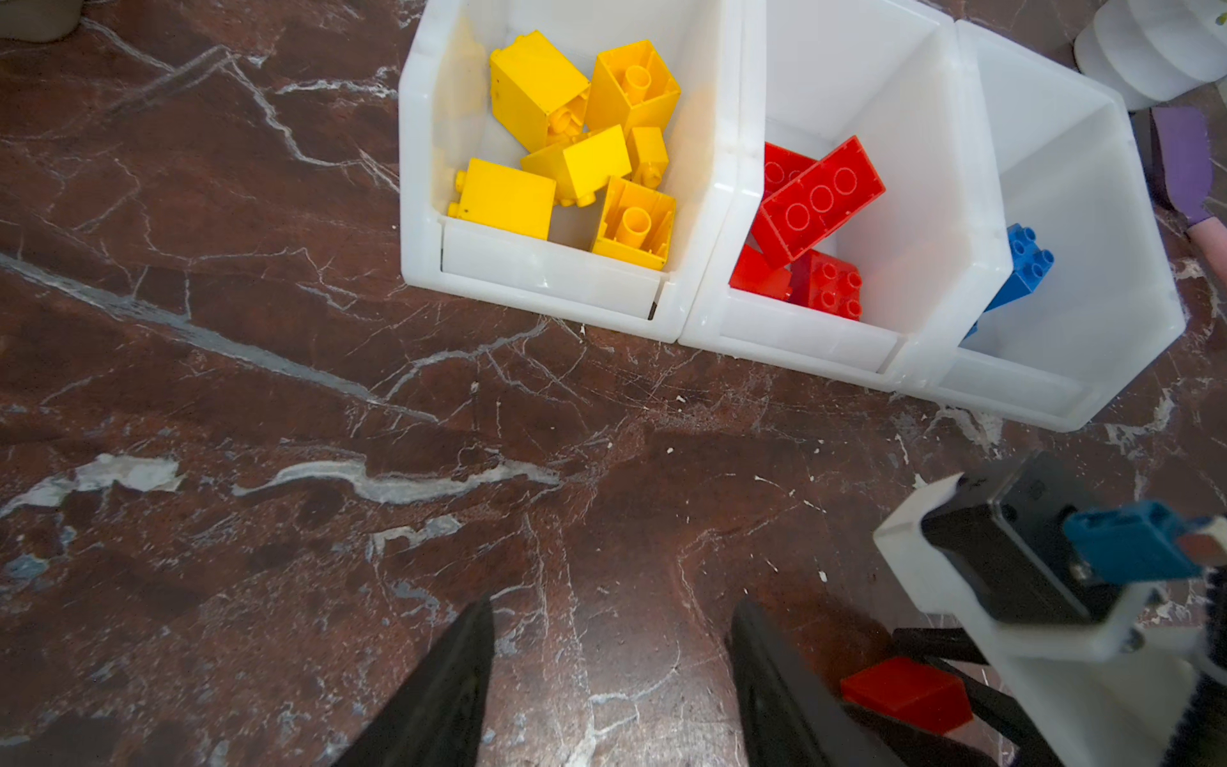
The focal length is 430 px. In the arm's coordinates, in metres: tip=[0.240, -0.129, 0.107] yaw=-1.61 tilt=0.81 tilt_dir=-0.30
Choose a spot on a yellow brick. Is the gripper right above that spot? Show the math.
Yellow brick: pixel (585, 161)
Going straight down, the gripper lands at: (551, 576)
Error right in the picture: about 0.002 m
Error up in the picture: about 0.160 m
Picture right, in the arm's axes = (cos(yaw), sin(yaw)) = (cos(-1.61), sin(-1.61)) = (-0.039, -0.999)
Picture up, in the arm's axes = (-sin(yaw), cos(yaw)) = (0.999, -0.039)
Move = error right * picture right + error up * picture up = 0.002 * (-0.039, -0.999) + 0.160 * (0.999, -0.039) = (0.160, -0.008) m
New position = tip + move = (0.240, -0.129) + (0.160, -0.008) = (0.400, -0.137) m
Distance to move = sqrt(0.160^2 + (-0.008)^2) = 0.160 m
Lined up (within 0.02 m)? 0.160 >= 0.02, so no
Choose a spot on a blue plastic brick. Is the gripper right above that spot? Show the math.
Blue plastic brick: pixel (1033, 262)
Going straight down, the gripper lands at: (551, 576)
Error right in the picture: about 0.263 m
Error up in the picture: about 0.154 m
Picture right, in the arm's axes = (cos(yaw), sin(yaw)) = (cos(-1.61), sin(-1.61)) = (-0.039, -0.999)
Picture up, in the arm's axes = (-sin(yaw), cos(yaw)) = (0.999, -0.039)
Move = error right * picture right + error up * picture up = 0.263 * (-0.039, -0.999) + 0.154 * (0.999, -0.039) = (0.144, -0.269) m
New position = tip + move = (0.240, -0.129) + (0.144, -0.269) = (0.384, -0.398) m
Distance to move = sqrt(0.144^2 + (-0.269)^2) = 0.305 m
Lined up (within 0.02 m)? 0.305 >= 0.02, so no
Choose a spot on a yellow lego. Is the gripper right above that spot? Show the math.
Yellow lego: pixel (539, 86)
Going straight down, the gripper lands at: (551, 576)
Error right in the picture: about -0.019 m
Error up in the picture: about 0.208 m
Picture right, in the arm's axes = (cos(yaw), sin(yaw)) = (cos(-1.61), sin(-1.61)) = (-0.039, -0.999)
Picture up, in the arm's axes = (-sin(yaw), cos(yaw)) = (0.999, -0.039)
Move = error right * picture right + error up * picture up = -0.019 * (-0.039, -0.999) + 0.208 * (0.999, -0.039) = (0.209, 0.011) m
New position = tip + move = (0.240, -0.129) + (0.209, 0.011) = (0.449, -0.118) m
Distance to move = sqrt(0.209^2 + 0.011^2) = 0.209 m
Lined up (within 0.02 m)? 0.209 >= 0.02, so no
